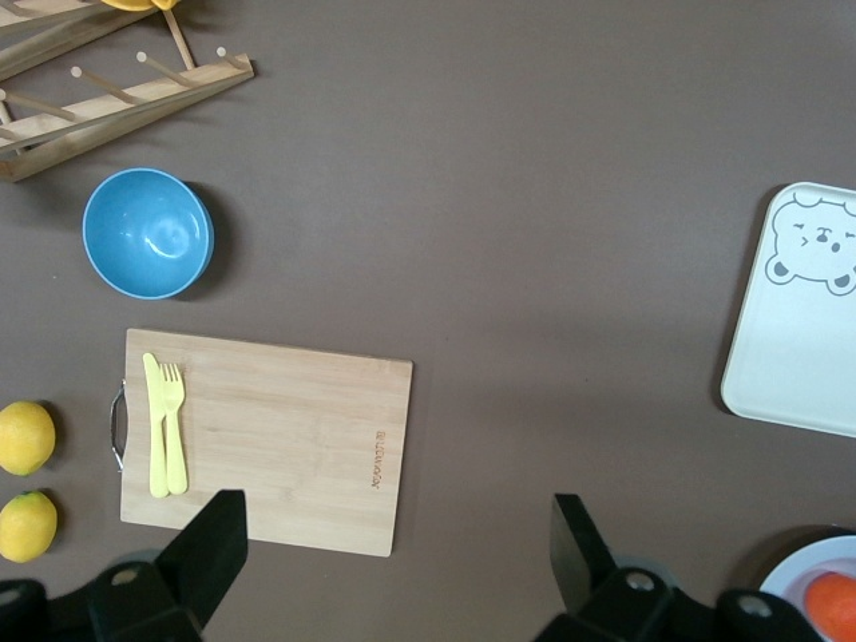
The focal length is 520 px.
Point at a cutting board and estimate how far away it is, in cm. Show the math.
Pixel: (298, 427)
Opposite edges: (129, 426), (402, 459)
Size in the image = √((402 - 129)² + (459 - 426)²) = 275 px
Actual size ≈ 32.5 cm
Depth = focal length × actual size / size in the image = 520 × 32.5 / 275 = 61.5 cm
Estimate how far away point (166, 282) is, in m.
0.57
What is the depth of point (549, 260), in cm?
58.4
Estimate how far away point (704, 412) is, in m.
0.60
